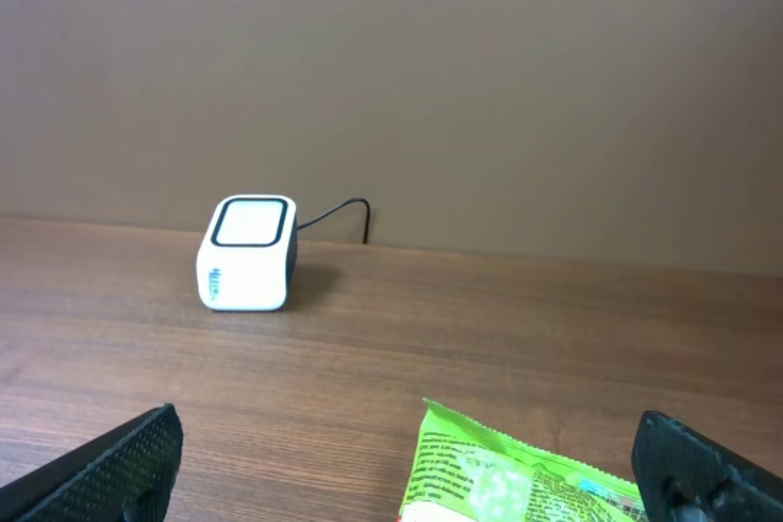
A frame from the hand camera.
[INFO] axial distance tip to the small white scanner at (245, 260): 14 inches
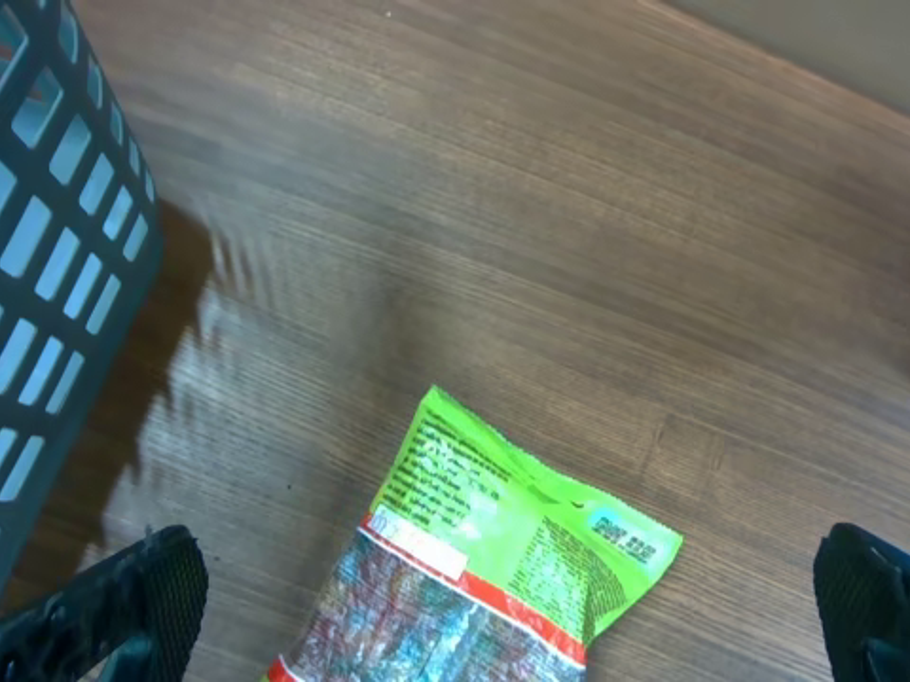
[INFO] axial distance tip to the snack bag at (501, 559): 5 inches
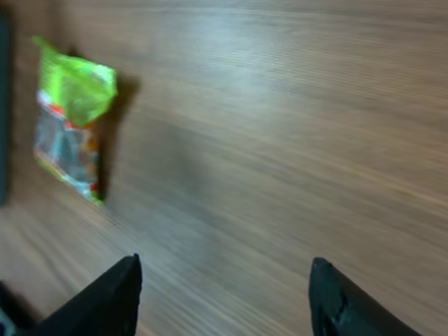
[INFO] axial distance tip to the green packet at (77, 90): 11 inches
